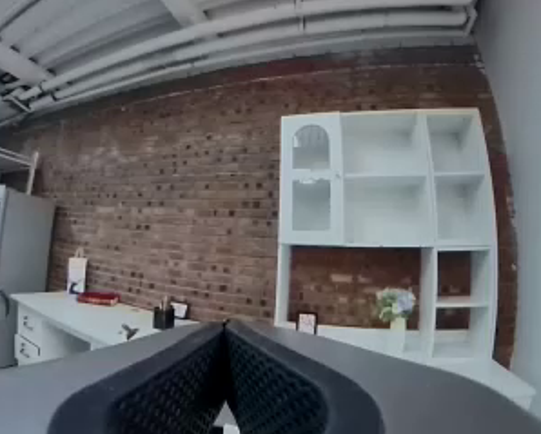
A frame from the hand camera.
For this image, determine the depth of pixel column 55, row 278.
77.8 in
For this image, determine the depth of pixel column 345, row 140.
58.8 in
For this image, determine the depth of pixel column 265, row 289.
62.9 in
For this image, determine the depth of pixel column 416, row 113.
48.3 in
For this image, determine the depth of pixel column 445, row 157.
53.1 in
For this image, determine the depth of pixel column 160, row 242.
70.2 in
